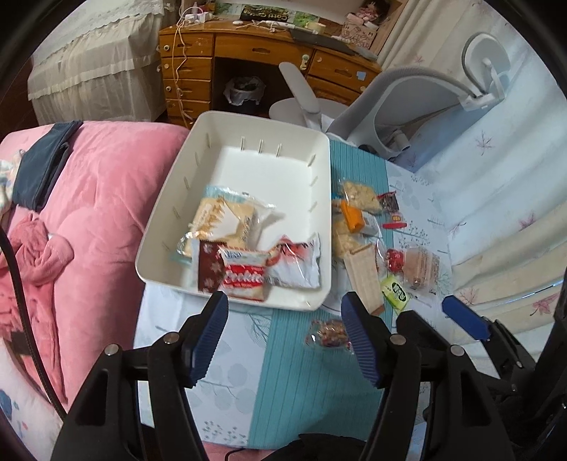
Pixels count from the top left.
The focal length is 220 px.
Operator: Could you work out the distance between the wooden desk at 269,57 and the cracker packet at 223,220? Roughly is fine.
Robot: roughly 0.98m
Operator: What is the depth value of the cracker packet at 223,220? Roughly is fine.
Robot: roughly 0.32m
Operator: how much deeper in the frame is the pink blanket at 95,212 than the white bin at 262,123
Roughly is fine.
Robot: roughly 0.07m
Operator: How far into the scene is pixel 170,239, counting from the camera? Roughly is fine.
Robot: roughly 0.31m
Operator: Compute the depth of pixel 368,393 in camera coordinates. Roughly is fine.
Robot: roughly 0.30m
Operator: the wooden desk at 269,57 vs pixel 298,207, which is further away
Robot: the wooden desk at 269,57
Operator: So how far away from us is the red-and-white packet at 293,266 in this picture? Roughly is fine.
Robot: roughly 0.28m
